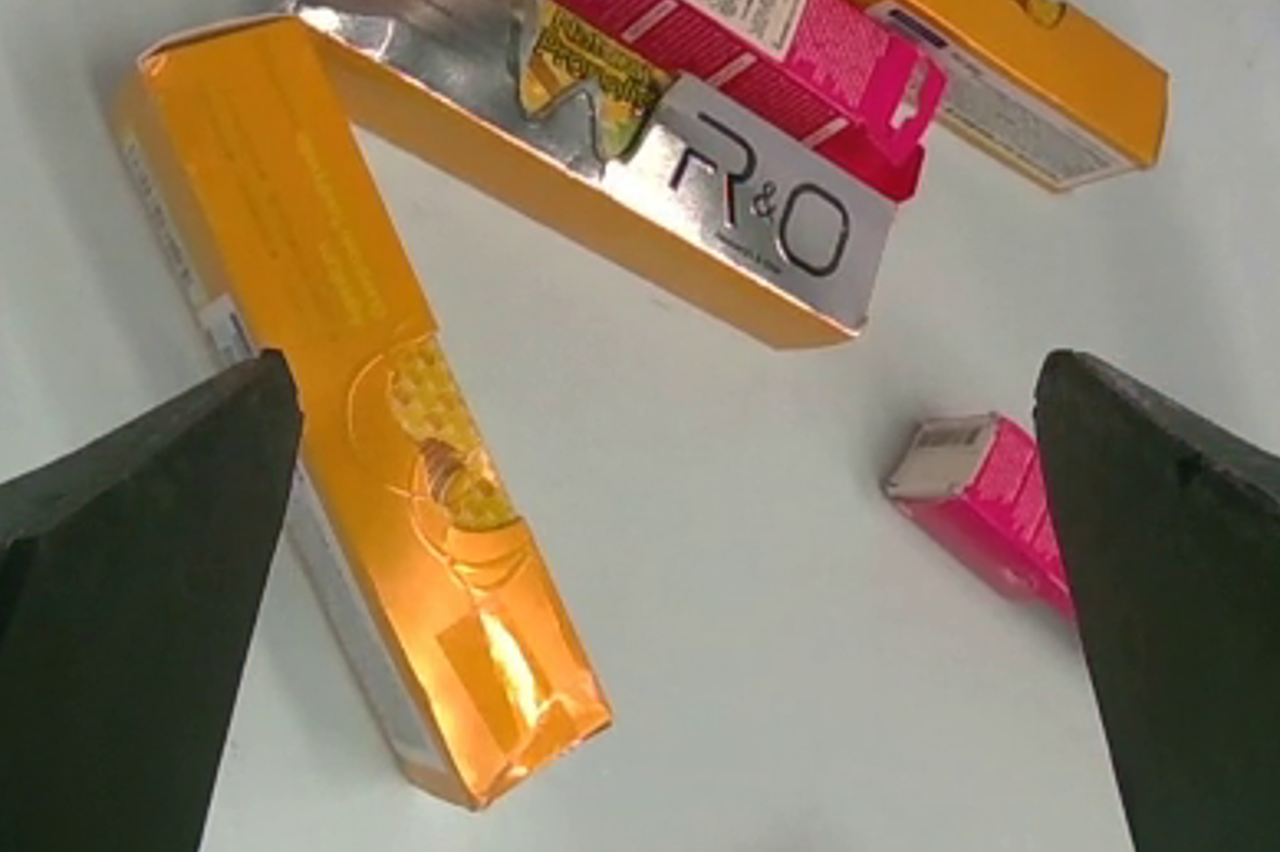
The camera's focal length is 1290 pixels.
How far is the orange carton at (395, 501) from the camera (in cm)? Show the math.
Physical size ≈ 18.3 cm
Edge pixels: (194, 34), (516, 780)
Size in pixels = √((516 − 194)² + (780 − 34)²) = 813 px
Distance = focal length × physical size ÷ size in pixels = 1290 × 18.3 ÷ 813 = 29.0 cm
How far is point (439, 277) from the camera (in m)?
0.356
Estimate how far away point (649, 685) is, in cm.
36.5
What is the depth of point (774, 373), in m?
0.408
